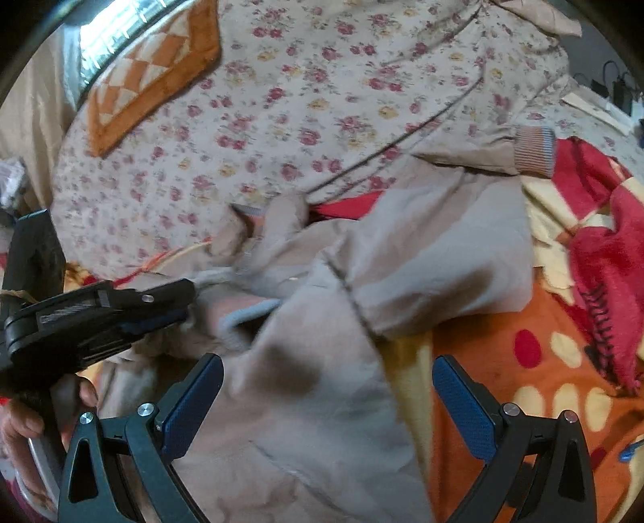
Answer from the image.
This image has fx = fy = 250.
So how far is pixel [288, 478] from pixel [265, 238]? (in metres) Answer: 0.260 m.
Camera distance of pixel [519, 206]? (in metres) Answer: 0.200 m.
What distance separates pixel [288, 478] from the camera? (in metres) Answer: 0.117 m.
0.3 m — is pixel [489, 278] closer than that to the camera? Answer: Yes.
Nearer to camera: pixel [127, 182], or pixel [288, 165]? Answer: Pixel [288, 165].
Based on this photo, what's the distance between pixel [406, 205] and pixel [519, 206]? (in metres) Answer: 0.138 m.
